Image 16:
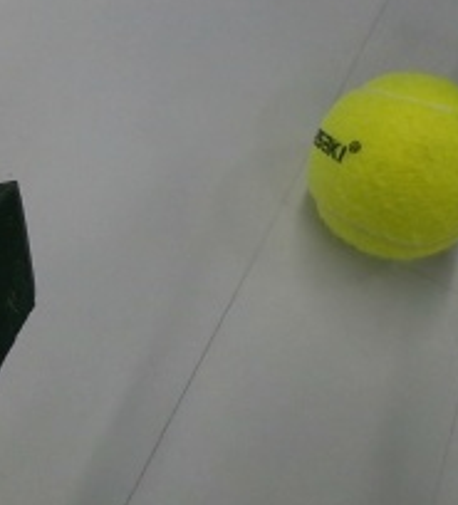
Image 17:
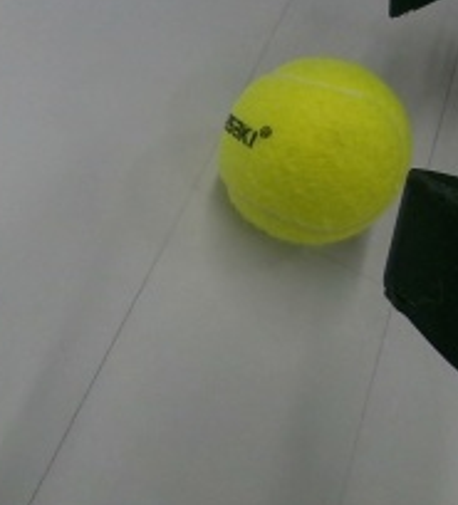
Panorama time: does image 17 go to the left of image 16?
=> no
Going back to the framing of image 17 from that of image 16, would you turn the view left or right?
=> right
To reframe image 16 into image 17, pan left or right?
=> right
